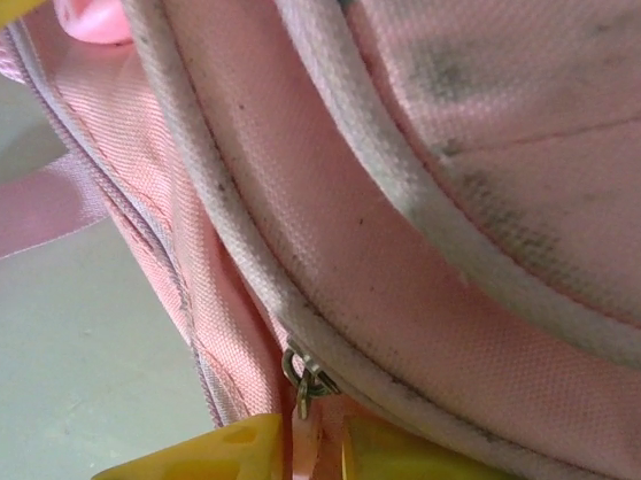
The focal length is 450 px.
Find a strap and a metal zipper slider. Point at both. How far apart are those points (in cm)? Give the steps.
Strap: at (4, 221), depth ≈ 15.7 cm
Metal zipper slider: at (313, 385), depth ≈ 8.0 cm
Difference across the image ≈ 11.5 cm
Depth difference = 15.7 - 8.0 = 7.7 cm
Total distance = √(difference across the image² + depth difference²) = √(11.5² + 7.7²) = 13.8 cm
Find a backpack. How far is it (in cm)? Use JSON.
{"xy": [394, 211], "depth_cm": 6.9}
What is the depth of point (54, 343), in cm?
16.0
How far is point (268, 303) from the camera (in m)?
0.07
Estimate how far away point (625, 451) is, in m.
0.06
